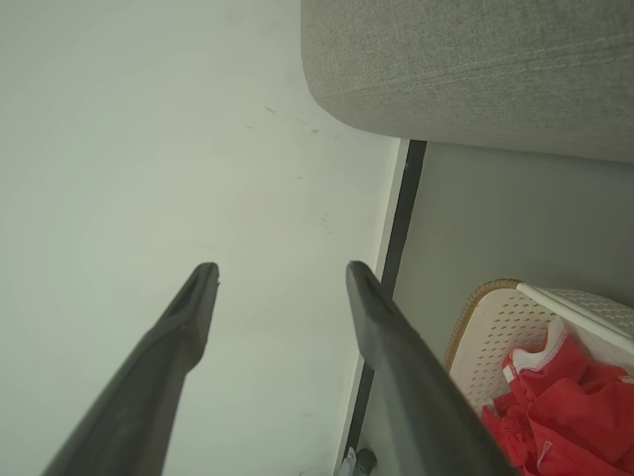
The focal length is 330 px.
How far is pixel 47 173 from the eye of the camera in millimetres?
541

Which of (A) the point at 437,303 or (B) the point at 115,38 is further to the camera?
(A) the point at 437,303

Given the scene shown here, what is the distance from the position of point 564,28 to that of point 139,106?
59.8cm

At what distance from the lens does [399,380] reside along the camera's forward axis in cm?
7.1

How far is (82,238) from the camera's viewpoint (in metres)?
0.595

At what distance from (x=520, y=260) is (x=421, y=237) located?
0.805 feet

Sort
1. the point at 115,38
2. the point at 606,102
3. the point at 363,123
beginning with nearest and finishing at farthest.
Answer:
1. the point at 606,102
2. the point at 363,123
3. the point at 115,38

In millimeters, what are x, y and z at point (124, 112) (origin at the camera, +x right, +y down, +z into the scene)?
(-335, -218, 550)

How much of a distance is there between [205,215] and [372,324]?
0.621 meters

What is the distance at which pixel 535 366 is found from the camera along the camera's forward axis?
16.09 inches

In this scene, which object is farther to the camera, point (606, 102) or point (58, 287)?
point (58, 287)

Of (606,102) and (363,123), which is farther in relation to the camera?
(363,123)

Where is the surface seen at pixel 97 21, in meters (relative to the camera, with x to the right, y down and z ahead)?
(-0.346, -0.342, 0.496)

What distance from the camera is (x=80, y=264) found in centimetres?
61.0

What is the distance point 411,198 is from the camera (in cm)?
76.7

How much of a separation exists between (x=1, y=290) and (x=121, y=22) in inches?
21.69

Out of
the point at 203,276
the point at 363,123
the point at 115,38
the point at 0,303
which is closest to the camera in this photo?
the point at 203,276

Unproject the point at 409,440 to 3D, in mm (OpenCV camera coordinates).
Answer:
(19, 41, 63)

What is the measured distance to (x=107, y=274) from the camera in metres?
0.633

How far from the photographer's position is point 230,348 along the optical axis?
785 millimetres

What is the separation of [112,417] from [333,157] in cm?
66.5

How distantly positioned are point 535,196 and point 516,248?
0.279 ft

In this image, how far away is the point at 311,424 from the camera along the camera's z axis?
966 mm
